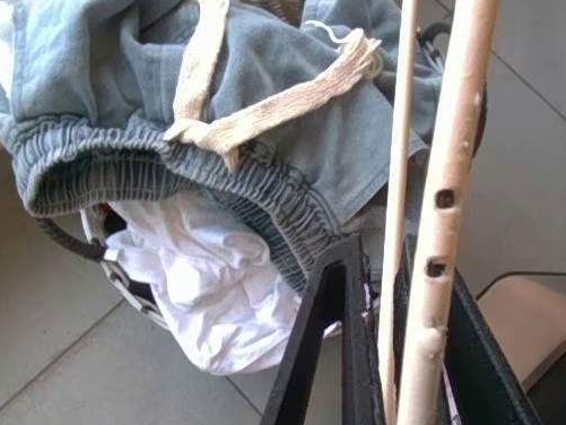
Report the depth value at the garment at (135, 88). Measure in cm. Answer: approximately 60.9 centimetres
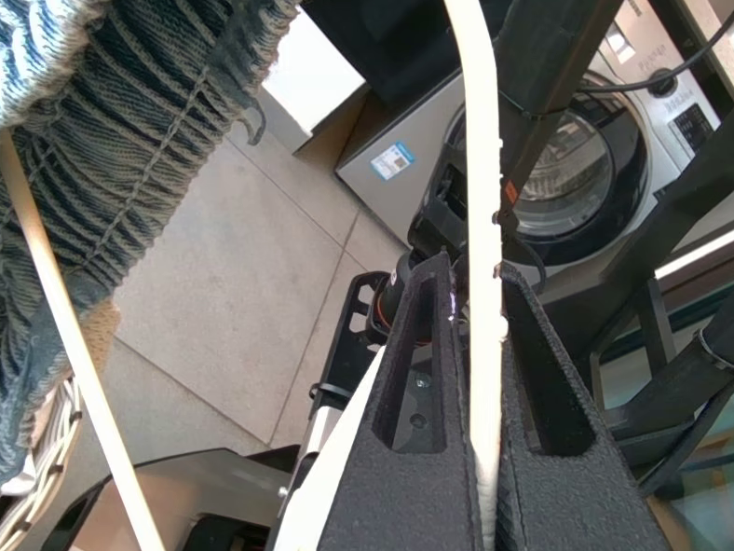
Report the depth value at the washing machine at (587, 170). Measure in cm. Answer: approximately 135.0 centimetres
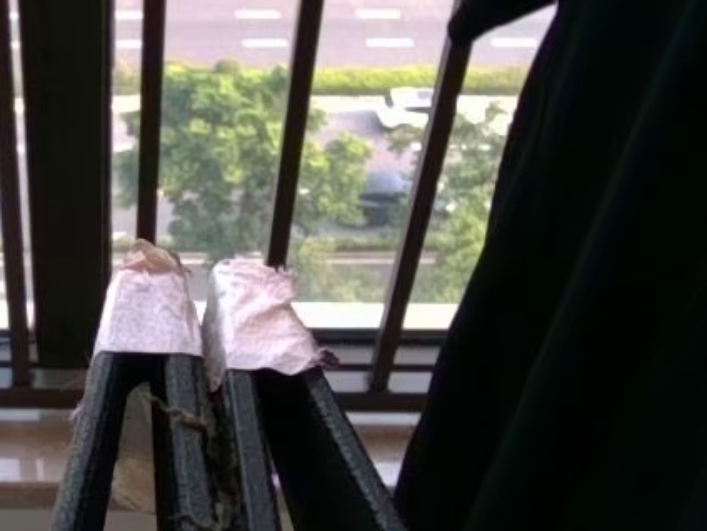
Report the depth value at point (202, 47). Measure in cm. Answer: approximately 93.5 centimetres
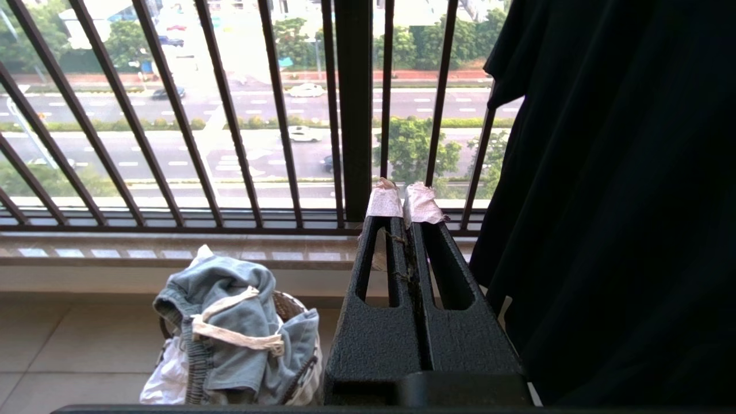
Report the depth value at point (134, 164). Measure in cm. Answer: approximately 106.0 centimetres
